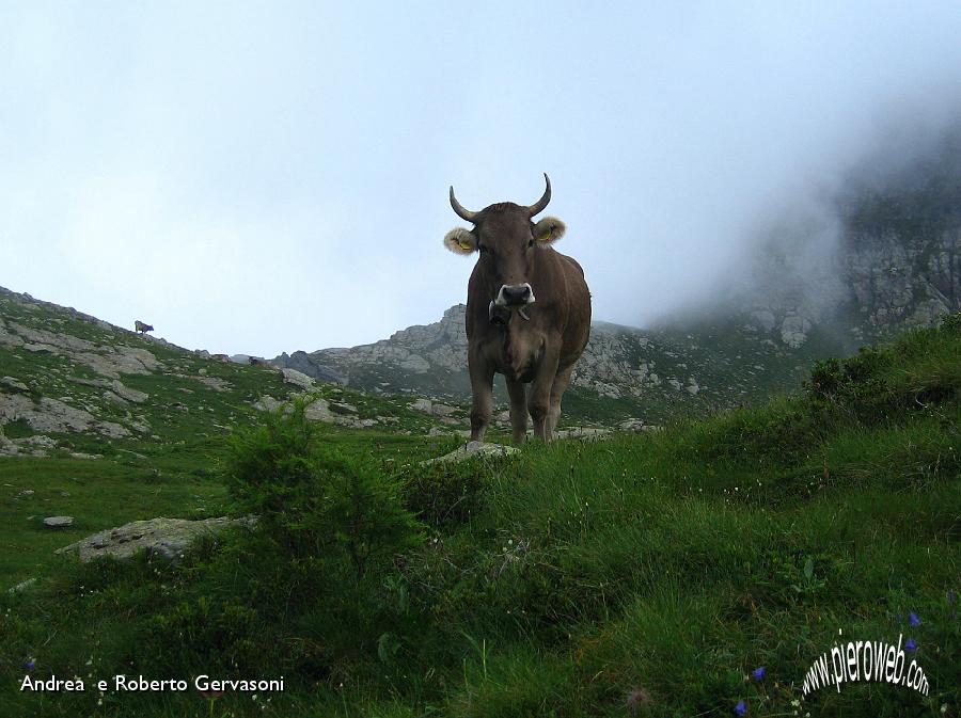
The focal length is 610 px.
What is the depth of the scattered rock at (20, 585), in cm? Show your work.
Edges: (8, 592), (36, 579)
True span ≈ 31.7 cm
Span in pixels = √((36 - 8)² + (592 - 579)²) = 31 px
Distance from the camera = focal length · true span / span in pixels = 610 · 31.7 / 31 = 623.8 cm
